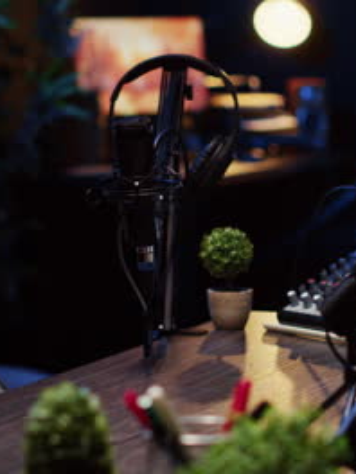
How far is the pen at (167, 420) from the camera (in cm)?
110.4
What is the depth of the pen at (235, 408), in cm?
120.7
